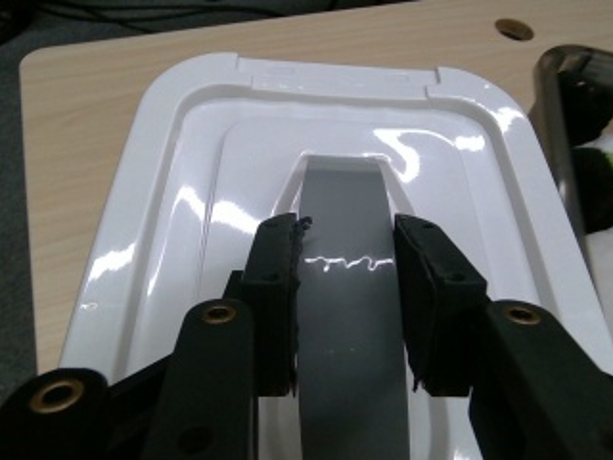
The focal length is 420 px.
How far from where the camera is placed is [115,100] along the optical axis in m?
0.382

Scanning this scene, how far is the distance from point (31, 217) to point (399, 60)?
1.252ft

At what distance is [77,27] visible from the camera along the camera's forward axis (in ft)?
4.749

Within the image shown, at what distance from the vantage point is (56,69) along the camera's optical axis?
39.7 cm

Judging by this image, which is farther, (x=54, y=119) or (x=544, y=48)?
(x=544, y=48)

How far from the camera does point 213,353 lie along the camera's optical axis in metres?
0.061

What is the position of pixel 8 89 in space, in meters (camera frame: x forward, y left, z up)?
(1.224, 0.875, 0.414)

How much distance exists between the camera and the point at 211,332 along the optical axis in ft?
0.216

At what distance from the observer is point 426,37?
0.485 meters

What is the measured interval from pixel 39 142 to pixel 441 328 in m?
0.379

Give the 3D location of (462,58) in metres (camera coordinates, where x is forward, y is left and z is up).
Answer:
(0.467, -0.177, 0.195)

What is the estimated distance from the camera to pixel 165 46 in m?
0.431

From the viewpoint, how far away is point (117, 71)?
0.404 metres

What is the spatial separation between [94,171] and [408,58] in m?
0.341

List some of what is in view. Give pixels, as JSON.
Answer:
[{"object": "lid", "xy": [194, 173]}]

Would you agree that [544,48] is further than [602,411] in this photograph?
Yes

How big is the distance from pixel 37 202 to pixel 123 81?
0.147 m

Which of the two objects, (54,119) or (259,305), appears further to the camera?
(54,119)
